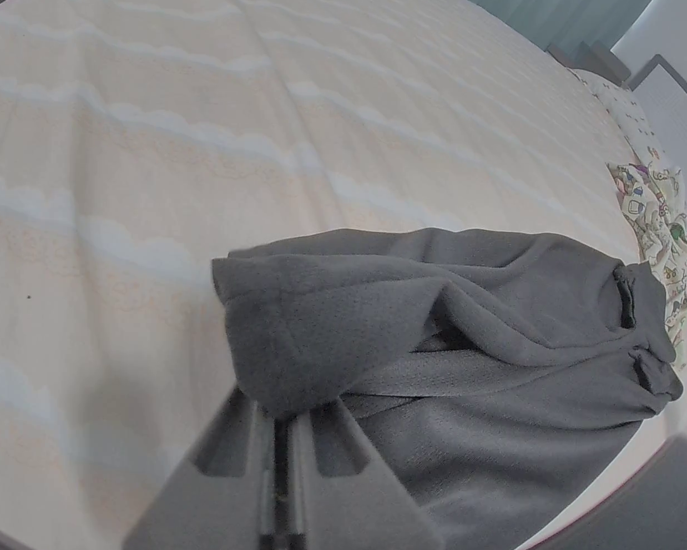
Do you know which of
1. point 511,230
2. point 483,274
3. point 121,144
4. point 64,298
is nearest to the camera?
point 64,298

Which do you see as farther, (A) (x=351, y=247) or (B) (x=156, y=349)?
(A) (x=351, y=247)

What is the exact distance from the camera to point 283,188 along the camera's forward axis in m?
0.141

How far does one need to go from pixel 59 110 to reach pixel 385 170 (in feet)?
0.674

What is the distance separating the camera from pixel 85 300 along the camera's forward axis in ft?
0.277

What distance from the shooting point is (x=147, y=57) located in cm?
13.1

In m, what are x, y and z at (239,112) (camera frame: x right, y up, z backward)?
(-0.060, 0.096, -0.145)

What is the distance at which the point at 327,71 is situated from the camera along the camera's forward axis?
0.640 ft

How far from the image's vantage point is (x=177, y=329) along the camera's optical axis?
0.100 metres

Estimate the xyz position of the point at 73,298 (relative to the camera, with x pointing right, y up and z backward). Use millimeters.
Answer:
(-102, -15, -82)

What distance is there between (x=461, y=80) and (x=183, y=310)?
383 mm

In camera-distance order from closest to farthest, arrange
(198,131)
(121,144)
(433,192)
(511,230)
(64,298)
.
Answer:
(64,298) → (121,144) → (198,131) → (433,192) → (511,230)

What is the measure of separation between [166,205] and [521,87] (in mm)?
591

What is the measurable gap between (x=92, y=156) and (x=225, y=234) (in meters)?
0.082

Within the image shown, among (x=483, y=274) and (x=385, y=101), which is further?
(x=385, y=101)

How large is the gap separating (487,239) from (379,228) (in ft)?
0.253

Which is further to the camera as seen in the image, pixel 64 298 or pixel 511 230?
pixel 511 230

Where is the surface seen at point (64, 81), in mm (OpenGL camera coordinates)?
(-170, 115, -98)

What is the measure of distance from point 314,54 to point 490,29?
776 mm

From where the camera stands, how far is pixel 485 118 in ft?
0.917

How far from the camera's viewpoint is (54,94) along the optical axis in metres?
0.093

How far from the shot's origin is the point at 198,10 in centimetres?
16.7

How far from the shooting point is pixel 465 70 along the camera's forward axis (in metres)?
0.325
